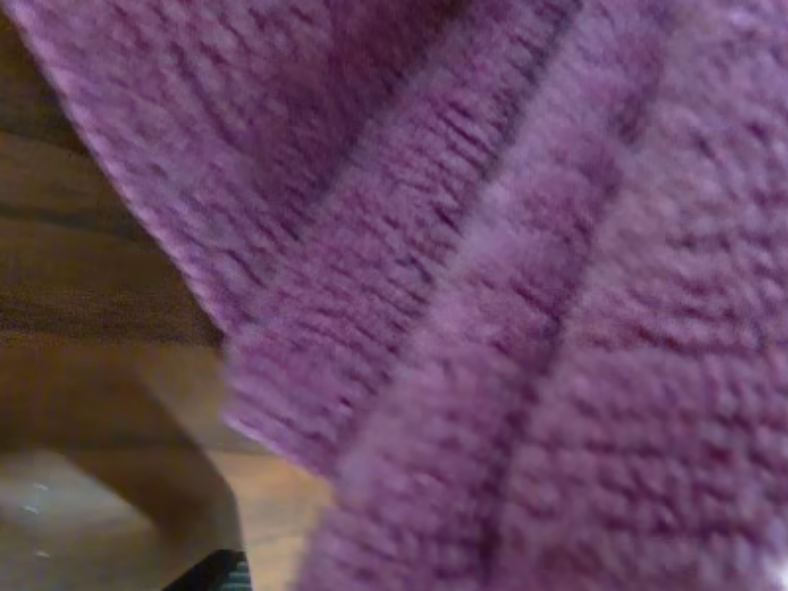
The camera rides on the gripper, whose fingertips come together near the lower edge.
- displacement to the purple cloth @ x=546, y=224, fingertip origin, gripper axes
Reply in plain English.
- Approximately 1.5 cm to the right, 5.4 cm up and 0.0 cm forward.
